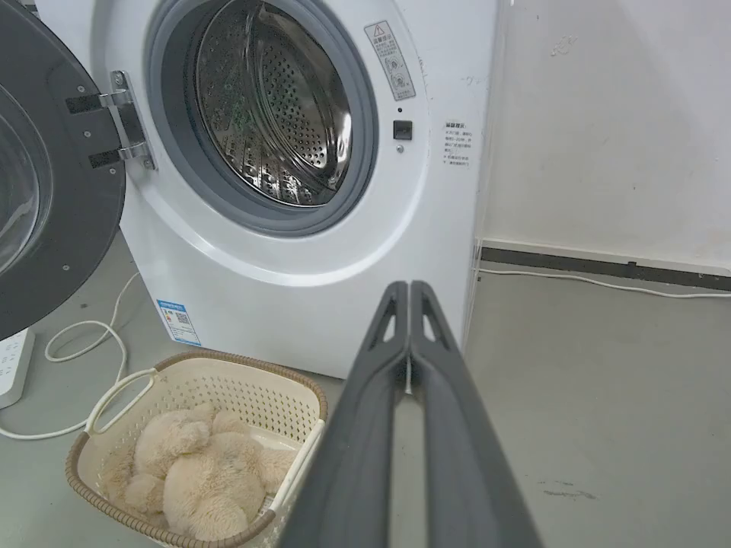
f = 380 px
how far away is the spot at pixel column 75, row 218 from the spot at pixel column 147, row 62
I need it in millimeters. About 235 mm
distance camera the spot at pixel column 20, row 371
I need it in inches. About 31.9 in
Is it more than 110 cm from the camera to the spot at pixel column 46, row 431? Nope
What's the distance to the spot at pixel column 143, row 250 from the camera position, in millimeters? About 692 mm
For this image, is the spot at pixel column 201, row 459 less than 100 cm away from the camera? Yep
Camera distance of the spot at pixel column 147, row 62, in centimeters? About 51.0 cm
